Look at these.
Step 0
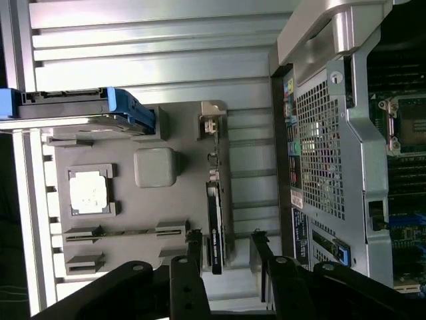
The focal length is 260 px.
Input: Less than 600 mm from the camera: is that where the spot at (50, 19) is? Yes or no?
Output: Yes
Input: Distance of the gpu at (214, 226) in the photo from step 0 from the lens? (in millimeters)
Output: 258
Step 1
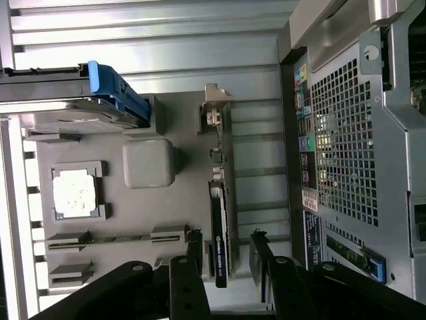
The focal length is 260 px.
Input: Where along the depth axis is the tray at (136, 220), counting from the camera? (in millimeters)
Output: 295
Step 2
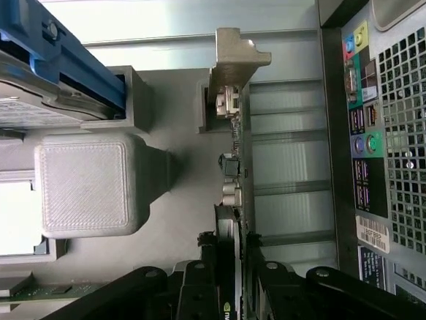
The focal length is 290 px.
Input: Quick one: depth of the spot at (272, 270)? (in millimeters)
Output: 105
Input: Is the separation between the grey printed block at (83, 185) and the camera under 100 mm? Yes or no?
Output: Yes
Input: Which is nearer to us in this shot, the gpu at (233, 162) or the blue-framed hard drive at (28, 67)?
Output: blue-framed hard drive
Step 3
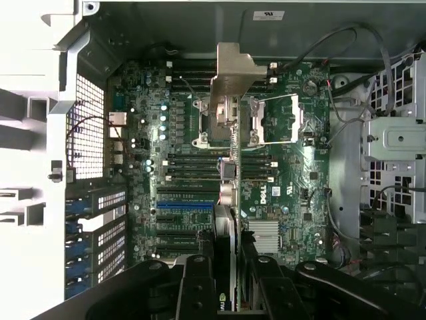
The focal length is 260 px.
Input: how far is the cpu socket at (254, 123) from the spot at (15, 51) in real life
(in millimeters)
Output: 384
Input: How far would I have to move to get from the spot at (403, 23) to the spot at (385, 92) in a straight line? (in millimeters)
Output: 101
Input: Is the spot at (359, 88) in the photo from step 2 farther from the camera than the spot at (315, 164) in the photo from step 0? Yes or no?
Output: No
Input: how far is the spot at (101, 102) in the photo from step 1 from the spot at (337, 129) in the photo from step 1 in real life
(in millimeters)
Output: 173
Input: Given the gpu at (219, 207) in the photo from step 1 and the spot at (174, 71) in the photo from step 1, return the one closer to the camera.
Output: gpu at (219, 207) in the photo from step 1
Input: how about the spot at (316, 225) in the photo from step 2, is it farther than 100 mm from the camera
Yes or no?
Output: Yes
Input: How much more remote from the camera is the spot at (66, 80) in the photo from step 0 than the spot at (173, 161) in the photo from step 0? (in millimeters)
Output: 139
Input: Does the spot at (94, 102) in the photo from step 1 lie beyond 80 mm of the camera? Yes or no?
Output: Yes
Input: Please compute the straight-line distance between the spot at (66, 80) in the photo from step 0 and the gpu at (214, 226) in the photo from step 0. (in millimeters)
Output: 265
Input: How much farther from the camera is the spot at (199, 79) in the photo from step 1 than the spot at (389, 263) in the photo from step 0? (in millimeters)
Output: 127
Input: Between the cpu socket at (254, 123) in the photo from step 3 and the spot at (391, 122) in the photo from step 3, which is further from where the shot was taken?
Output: cpu socket at (254, 123) in the photo from step 3
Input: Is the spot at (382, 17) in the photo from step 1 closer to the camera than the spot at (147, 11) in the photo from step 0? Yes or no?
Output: Yes
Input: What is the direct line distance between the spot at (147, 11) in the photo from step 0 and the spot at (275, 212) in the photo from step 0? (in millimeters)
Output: 304
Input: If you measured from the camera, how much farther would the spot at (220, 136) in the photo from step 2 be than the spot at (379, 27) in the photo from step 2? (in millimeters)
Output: 53
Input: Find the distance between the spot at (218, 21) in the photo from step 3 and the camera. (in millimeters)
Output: 275
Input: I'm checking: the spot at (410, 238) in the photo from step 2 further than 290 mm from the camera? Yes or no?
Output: No
